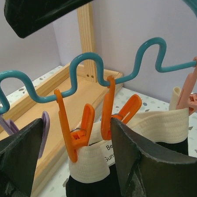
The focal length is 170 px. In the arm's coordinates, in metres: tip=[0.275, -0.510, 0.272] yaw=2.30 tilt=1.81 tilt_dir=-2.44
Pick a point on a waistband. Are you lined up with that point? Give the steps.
Waistband: pixel (90, 164)
Spot straight below the gripper: (78, 126)
Error right in the image ~ 0.008 m
Error up in the image ~ -0.017 m
Image right, in the arm's axes = (cos(yaw), sin(yaw)) = (cos(2.30), sin(2.30)) = (-0.666, 0.746)
Image up, in the arm's axes = (-sin(yaw), cos(yaw)) = (-0.746, -0.666)
Move = error right * image right + error up * image up = 0.008 * (-0.666, 0.746) + (-0.017) * (-0.746, -0.666) = (0.007, 0.017) m
Goal = tip + move = (0.275, -0.510) + (0.007, 0.017) = (0.282, -0.493) m
Distance to move = sqrt(0.007**2 + 0.017**2) = 0.018 m
Lined up (within 0.02 m)? 0.018 < 0.02, so yes
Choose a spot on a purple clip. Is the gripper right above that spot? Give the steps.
Purple clip: pixel (9, 126)
Spot straight below the gripper: (78, 126)
Error right in the image ~ -0.050 m
Error up in the image ~ -0.013 m
Image right, in the arm's axes = (cos(yaw), sin(yaw)) = (cos(2.30), sin(2.30)) = (-0.666, 0.746)
Image up, in the arm's axes = (-sin(yaw), cos(yaw)) = (-0.746, -0.666)
Move = error right * image right + error up * image up = -0.050 * (-0.666, 0.746) + (-0.013) * (-0.746, -0.666) = (0.043, -0.029) m
Goal = tip + move = (0.275, -0.510) + (0.043, -0.029) = (0.318, -0.539) m
Distance to move = sqrt(0.043**2 + (-0.029)**2) = 0.052 m
Lined up (within 0.02 m)? 0.052 >= 0.02, so no
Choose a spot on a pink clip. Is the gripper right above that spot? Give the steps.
Pink clip: pixel (188, 89)
Spot straight below the gripper: (78, 126)
Error right in the image ~ 0.110 m
Error up in the image ~ 0.030 m
Image right, in the arm's axes = (cos(yaw), sin(yaw)) = (cos(2.30), sin(2.30)) = (-0.666, 0.746)
Image up, in the arm's axes = (-sin(yaw), cos(yaw)) = (-0.746, -0.666)
Move = error right * image right + error up * image up = 0.110 * (-0.666, 0.746) + 0.030 * (-0.746, -0.666) = (-0.096, 0.062) m
Goal = tip + move = (0.275, -0.510) + (-0.096, 0.062) = (0.179, -0.448) m
Distance to move = sqrt((-0.096)**2 + 0.062**2) = 0.114 m
Lined up (within 0.02 m)? 0.114 >= 0.02, so no
